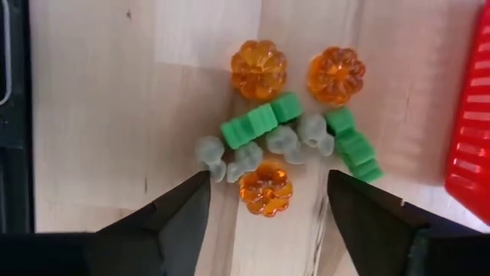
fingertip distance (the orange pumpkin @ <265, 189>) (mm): 6
